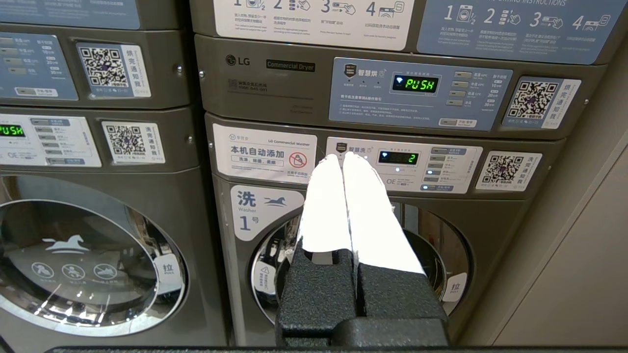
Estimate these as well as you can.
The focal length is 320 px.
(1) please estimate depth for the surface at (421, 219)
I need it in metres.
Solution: Depth: 0.667 metres.
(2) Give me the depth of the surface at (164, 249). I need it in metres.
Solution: Approximately 0.749 metres.
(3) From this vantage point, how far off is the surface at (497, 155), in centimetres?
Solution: Depth: 58.1 centimetres.
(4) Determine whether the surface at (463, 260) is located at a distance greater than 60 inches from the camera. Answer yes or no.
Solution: no
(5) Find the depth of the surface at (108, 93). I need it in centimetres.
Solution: It's about 54.5 centimetres away.
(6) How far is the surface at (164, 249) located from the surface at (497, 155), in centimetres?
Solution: I'd say 73.9 centimetres.
